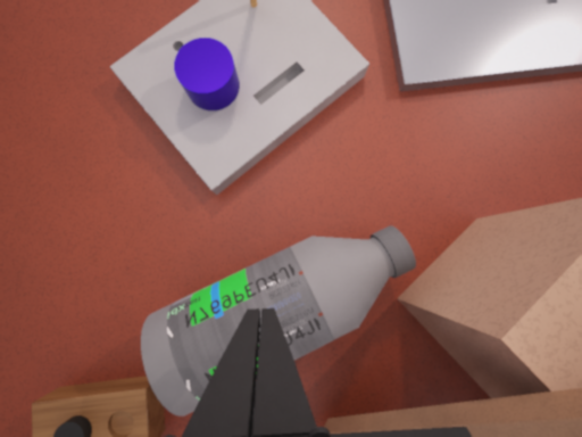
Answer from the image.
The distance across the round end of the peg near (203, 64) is 3.8 cm.
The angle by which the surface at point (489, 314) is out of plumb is 0°.
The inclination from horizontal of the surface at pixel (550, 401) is 90°.
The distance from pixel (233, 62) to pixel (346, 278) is 15.1 cm.
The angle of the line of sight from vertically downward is 7°.
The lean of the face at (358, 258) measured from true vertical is 55°.
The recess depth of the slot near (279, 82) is 0.9 cm.
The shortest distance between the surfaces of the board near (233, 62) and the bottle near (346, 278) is 5.9 cm.
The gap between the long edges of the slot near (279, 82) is 0.9 cm.
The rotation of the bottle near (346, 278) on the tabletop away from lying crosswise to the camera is 26°.
